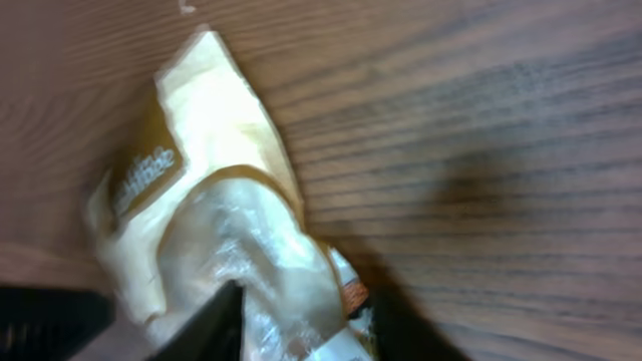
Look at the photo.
What's the distance to the surface at column 91, row 95 from the camera position? -> roughly 23.3 cm
Using depth, how far is the surface at column 423, row 221 from the surface at column 230, row 47? -> roughly 13.8 cm
Not the pixel distance, the real one: how far is the surface at column 91, row 95 from the surface at column 581, row 118? -> roughly 28.7 cm
How far away does the surface at column 423, row 221 sit from the point where this was shot? -> roughly 14.0 cm
Which has more distance from the camera: the surface at column 338, row 185 or the surface at column 581, row 118? -> the surface at column 338, row 185
In three-dimensional space, how far apart are the surface at column 72, row 344 and the surface at column 338, row 185? -> roughly 14.6 cm
how far away is the surface at column 72, row 344 from the camera in this shot -> roughly 15.1 cm
